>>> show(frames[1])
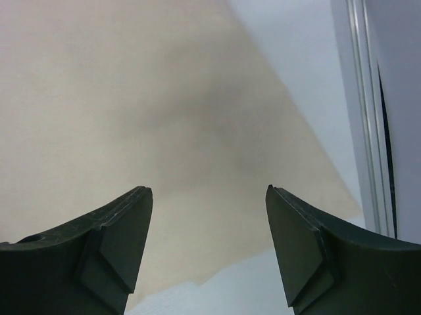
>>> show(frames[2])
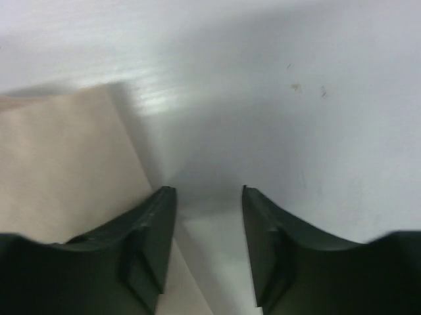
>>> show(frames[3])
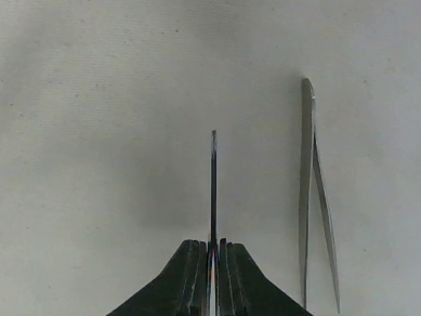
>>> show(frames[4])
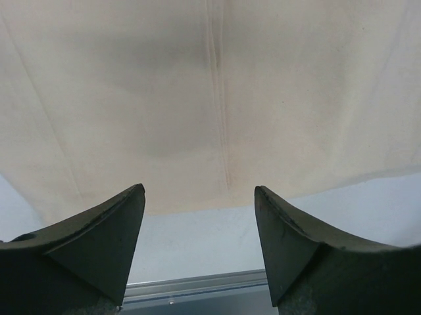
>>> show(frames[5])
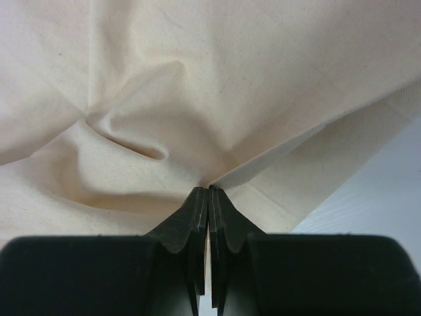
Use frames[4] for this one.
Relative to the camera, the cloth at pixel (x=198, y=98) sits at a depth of 22.9 centimetres.
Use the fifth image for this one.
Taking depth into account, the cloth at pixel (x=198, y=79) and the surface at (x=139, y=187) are 8.2 centimetres apart.
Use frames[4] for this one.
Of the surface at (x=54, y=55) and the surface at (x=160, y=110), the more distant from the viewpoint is the surface at (x=160, y=110).
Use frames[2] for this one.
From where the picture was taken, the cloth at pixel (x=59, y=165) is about 13.0 centimetres away.
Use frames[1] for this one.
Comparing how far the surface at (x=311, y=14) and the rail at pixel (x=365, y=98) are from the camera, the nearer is the surface at (x=311, y=14).
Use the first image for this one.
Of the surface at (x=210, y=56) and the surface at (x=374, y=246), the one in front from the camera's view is the surface at (x=374, y=246).
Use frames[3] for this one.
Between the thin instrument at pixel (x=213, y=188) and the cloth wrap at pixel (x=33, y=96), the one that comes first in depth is the cloth wrap.
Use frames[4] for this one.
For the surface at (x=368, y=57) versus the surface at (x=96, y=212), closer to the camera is the surface at (x=96, y=212).
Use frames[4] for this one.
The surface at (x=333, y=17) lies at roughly 20.8 centimetres from the camera.
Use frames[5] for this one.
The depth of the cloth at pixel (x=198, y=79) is 14.1 centimetres.
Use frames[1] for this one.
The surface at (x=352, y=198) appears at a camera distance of 33.4 centimetres.
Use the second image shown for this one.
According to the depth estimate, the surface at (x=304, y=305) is 6.2 centimetres from the camera.
